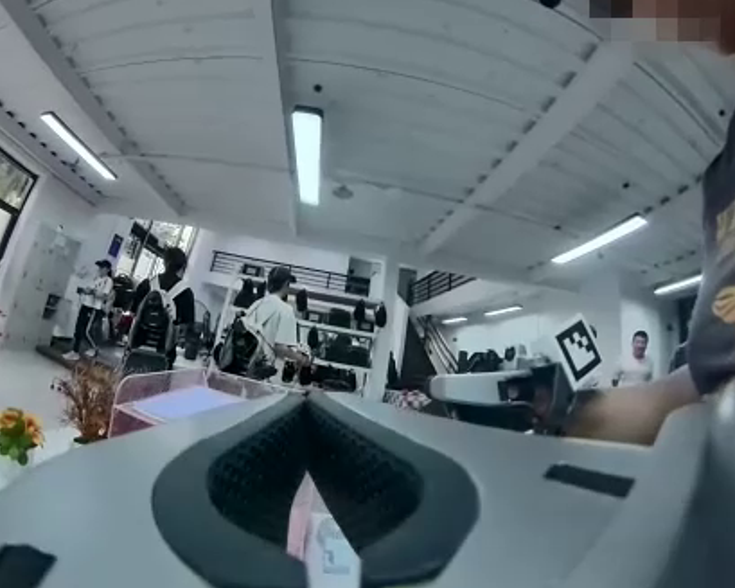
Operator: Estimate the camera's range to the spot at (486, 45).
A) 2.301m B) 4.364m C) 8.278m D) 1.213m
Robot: D
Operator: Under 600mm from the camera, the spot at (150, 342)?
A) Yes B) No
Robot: B
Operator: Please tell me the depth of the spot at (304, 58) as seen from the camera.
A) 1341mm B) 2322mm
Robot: A
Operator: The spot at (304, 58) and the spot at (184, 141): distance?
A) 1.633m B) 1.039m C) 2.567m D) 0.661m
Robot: A
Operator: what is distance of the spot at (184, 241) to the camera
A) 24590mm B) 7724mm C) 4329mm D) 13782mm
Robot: C
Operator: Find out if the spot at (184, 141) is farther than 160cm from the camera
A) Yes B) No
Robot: A
